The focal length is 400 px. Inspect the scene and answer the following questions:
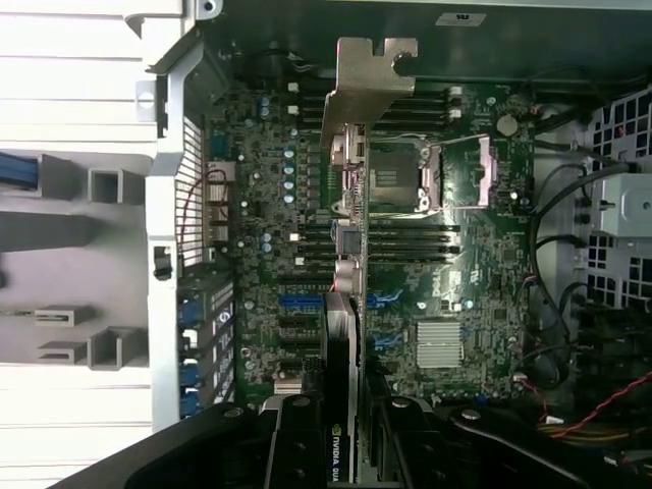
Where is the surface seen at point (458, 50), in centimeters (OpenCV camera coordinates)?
(10.5, -15.6, 31.3)

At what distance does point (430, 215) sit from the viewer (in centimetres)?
38.0

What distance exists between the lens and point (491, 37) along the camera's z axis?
290 millimetres

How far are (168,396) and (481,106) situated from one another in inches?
14.04

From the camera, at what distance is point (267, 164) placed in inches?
14.72

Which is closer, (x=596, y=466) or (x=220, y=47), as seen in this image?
(x=596, y=466)

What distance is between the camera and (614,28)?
0.875 ft

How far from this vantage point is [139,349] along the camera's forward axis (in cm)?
38.8

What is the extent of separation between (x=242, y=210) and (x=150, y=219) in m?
0.150

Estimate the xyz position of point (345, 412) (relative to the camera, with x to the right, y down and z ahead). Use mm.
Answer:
(7, 55, 135)

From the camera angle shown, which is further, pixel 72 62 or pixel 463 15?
pixel 72 62

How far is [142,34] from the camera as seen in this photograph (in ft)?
0.742

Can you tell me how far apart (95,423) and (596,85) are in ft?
1.919

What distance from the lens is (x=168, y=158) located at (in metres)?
0.236

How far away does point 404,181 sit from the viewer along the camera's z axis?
37.7 cm

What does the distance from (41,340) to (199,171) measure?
241mm

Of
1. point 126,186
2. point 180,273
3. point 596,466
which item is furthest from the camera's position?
point 126,186

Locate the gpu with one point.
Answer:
[344,255]
